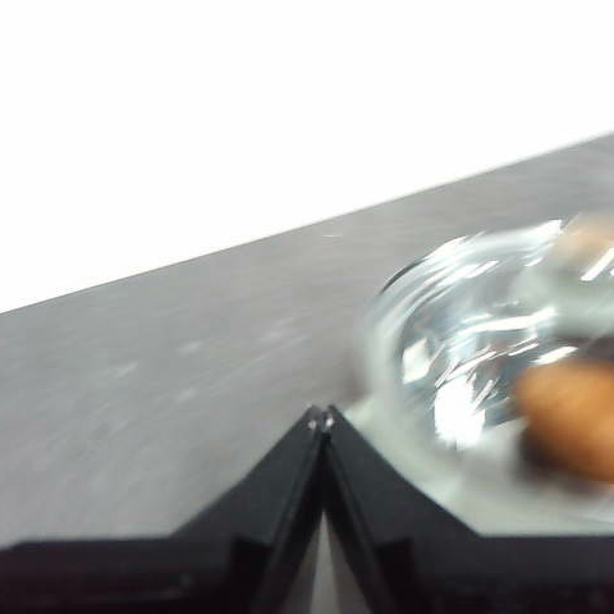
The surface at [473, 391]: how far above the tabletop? approximately 5.0 cm
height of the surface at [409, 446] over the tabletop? approximately 13.1 cm
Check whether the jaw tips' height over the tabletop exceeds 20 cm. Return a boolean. true
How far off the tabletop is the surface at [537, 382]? approximately 10.9 cm
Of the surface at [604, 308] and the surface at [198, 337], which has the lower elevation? the surface at [198, 337]
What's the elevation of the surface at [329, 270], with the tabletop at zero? approximately 0.0 cm
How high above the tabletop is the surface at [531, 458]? approximately 3.9 cm
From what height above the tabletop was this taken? approximately 33.5 cm
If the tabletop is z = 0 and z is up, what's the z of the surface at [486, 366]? approximately 5.8 cm
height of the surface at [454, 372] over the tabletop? approximately 6.8 cm
